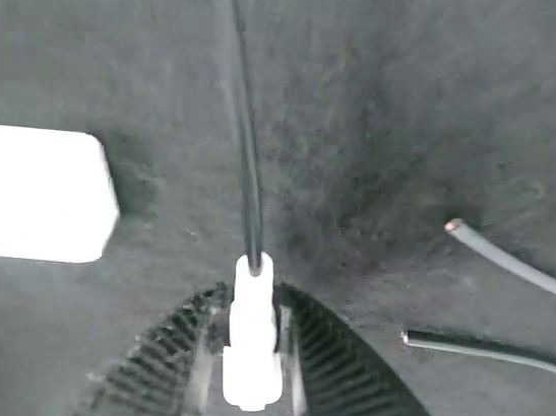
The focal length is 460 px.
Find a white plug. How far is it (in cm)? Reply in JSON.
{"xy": [252, 374], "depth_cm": 12.9}
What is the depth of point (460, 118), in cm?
11.3
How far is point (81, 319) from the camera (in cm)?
18.1
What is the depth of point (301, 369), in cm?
10.2
